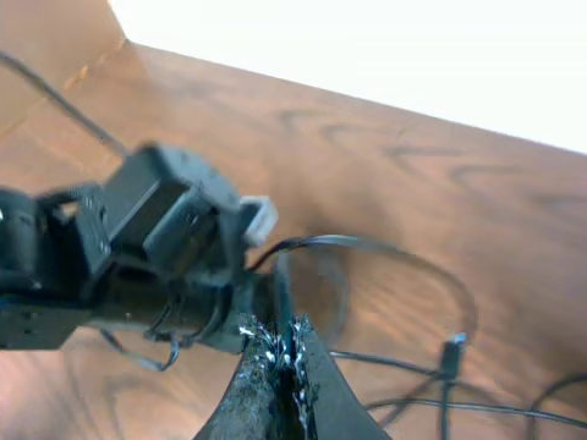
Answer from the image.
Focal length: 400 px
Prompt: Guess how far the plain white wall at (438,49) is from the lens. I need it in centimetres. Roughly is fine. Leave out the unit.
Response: 54

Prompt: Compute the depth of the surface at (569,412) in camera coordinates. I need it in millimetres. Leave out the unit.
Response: 376

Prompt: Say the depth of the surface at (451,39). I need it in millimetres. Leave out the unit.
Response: 518

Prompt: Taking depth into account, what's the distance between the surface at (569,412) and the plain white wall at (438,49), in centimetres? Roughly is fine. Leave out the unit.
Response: 44

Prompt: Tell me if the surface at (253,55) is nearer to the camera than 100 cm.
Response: Yes

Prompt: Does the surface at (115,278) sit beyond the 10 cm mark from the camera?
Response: Yes

